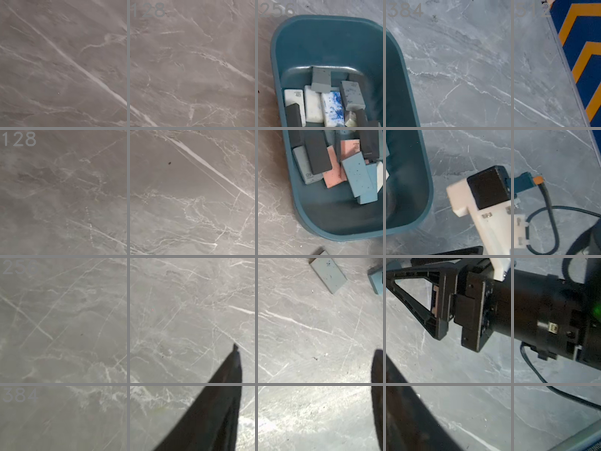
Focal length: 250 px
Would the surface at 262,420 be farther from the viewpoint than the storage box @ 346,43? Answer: Nope
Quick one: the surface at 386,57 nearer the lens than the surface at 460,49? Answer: Yep
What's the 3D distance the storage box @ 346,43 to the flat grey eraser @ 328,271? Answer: 27.3 centimetres
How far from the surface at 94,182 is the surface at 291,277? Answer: 23.5 centimetres
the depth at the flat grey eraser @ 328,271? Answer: 30.3 centimetres
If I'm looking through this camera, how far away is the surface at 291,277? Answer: 30.4 centimetres
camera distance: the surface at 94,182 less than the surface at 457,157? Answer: Yep
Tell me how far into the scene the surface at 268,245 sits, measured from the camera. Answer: 30.4 centimetres
